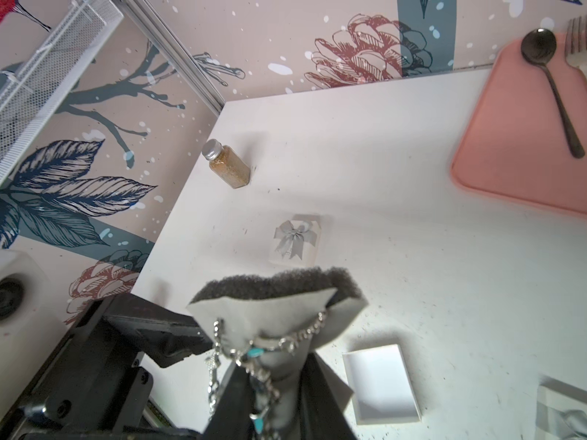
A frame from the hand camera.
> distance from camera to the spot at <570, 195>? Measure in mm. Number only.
321
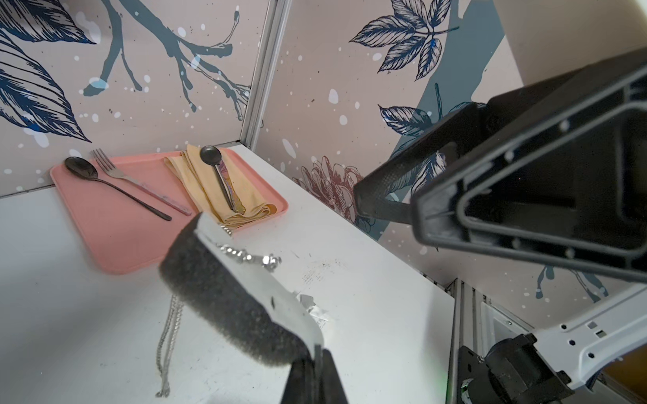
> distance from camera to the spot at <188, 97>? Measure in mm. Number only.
624
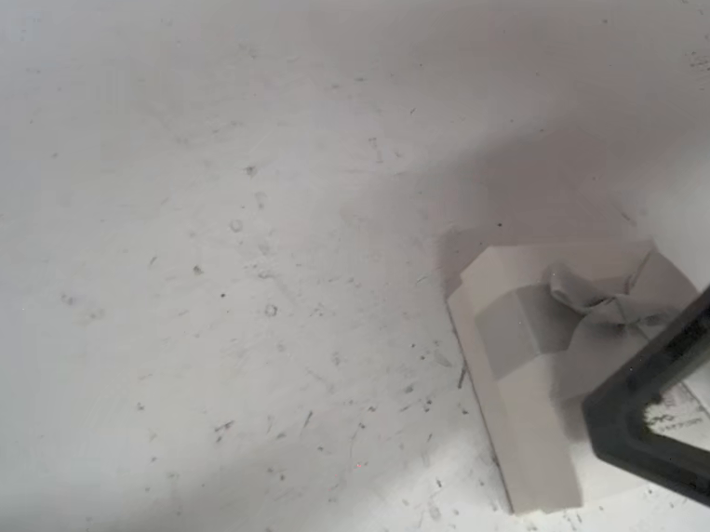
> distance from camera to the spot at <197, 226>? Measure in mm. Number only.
197
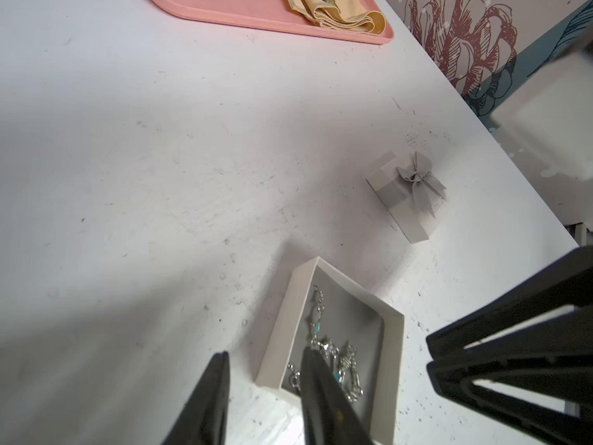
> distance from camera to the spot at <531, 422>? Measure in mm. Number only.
117
